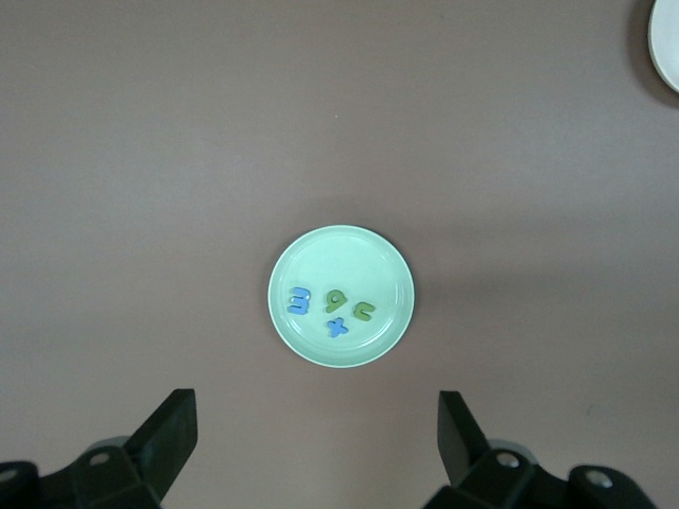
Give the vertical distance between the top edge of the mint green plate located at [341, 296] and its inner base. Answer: 2.1 centimeters
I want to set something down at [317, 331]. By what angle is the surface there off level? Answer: 1 deg
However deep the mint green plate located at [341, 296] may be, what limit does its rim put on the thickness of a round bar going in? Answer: 19.0 centimeters
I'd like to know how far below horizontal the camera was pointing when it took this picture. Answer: 83 deg
